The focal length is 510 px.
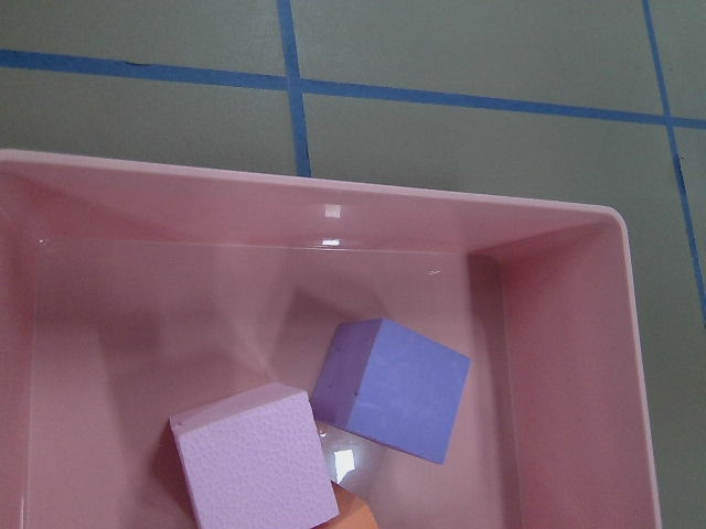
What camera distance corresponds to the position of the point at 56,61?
28.3 centimetres

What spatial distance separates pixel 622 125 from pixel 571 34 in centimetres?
9.6

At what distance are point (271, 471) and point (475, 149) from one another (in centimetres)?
28.1

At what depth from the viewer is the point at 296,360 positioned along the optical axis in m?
0.314

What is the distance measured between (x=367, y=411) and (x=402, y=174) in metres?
0.177

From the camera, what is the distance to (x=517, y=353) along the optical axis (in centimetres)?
37.3

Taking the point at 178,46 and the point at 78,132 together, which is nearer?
the point at 78,132

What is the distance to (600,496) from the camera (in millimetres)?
313

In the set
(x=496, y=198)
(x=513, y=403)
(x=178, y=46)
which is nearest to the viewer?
(x=496, y=198)

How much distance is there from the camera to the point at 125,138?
0.293m

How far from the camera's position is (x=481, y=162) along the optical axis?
0.400 meters

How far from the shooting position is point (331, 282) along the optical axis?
331 millimetres

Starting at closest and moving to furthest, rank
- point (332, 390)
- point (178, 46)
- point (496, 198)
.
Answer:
point (496, 198) < point (332, 390) < point (178, 46)

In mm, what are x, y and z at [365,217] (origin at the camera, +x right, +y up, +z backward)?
(7, 26, -276)

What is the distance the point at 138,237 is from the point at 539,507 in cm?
31.6

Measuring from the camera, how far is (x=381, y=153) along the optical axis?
1.193 ft

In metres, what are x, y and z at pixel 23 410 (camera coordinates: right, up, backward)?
(-0.160, -0.070, -0.247)

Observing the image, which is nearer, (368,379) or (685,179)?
(368,379)

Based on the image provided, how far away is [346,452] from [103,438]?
0.140m

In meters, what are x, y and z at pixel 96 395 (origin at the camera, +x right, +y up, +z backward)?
(-0.134, -0.067, -0.267)

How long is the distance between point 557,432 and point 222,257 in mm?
247

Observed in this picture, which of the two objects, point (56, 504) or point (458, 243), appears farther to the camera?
point (458, 243)

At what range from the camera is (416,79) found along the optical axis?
386 mm
